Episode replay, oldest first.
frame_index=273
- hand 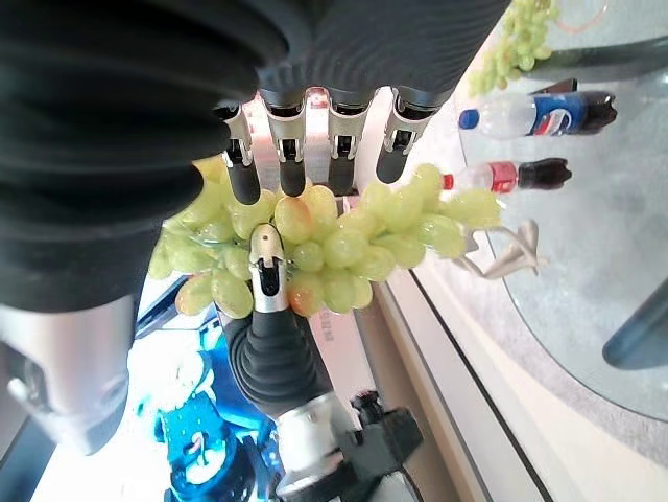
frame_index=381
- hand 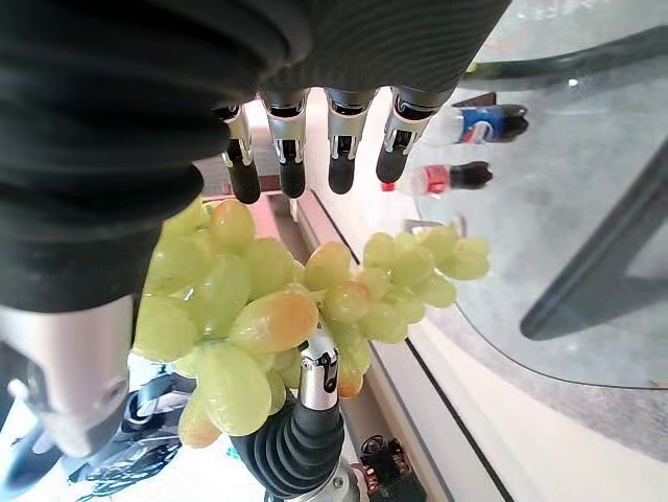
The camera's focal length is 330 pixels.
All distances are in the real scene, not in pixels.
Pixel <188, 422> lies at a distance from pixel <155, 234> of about 12 cm.
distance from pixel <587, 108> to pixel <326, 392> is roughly 58 cm
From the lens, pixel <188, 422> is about 15 cm away.
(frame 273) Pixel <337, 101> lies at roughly 11 cm from the camera.
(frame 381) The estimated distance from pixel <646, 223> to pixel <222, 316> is 57 cm.
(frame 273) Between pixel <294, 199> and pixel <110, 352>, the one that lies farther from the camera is pixel <294, 199>.
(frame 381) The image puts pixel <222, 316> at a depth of 13 cm.
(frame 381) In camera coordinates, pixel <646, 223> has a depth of 43 cm.
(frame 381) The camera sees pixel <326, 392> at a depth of 15 cm.
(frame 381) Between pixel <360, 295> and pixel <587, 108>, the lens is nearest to pixel <360, 295>.
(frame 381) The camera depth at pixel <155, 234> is 6 cm.
